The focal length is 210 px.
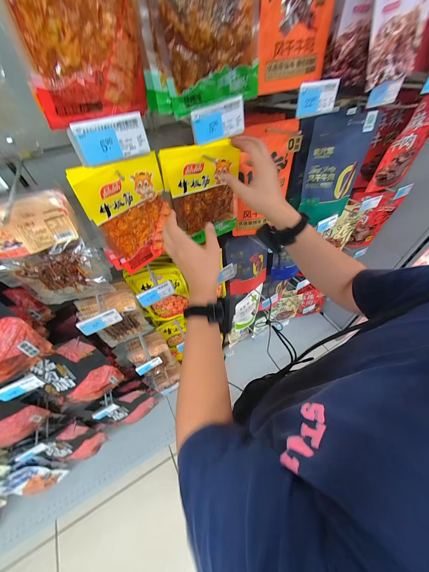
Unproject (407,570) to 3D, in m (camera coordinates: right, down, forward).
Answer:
(0.082, 0.121, 0.089)

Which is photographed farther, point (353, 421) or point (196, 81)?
point (196, 81)

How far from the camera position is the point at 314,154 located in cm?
53.7

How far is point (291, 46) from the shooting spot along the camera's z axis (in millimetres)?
371

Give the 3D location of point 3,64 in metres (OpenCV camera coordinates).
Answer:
(-0.291, -0.306, 0.288)

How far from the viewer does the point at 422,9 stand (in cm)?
36.8

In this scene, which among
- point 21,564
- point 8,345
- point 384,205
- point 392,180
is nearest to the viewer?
point 8,345

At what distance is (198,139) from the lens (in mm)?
308

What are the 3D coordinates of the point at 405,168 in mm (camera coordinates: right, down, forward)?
(716, -441, 780)

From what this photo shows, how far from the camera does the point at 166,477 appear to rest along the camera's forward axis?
114.1cm

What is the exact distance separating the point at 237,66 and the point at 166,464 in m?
1.585

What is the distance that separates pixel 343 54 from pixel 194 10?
12.40 inches

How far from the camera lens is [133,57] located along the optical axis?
0.285 metres

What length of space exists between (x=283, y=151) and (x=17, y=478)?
152.2cm

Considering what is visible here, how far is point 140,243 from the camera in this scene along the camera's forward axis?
460mm

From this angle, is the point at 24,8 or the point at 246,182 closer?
the point at 24,8

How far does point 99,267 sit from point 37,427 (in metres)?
0.680

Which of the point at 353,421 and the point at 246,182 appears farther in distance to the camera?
the point at 246,182

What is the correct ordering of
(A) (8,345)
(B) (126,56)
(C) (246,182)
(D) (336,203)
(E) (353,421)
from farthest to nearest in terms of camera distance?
(D) (336,203), (C) (246,182), (A) (8,345), (B) (126,56), (E) (353,421)

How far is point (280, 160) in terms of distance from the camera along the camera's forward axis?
0.539 metres

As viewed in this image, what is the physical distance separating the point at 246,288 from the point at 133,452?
1063 mm

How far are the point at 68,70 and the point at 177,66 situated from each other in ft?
0.452

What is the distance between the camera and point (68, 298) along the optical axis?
457mm
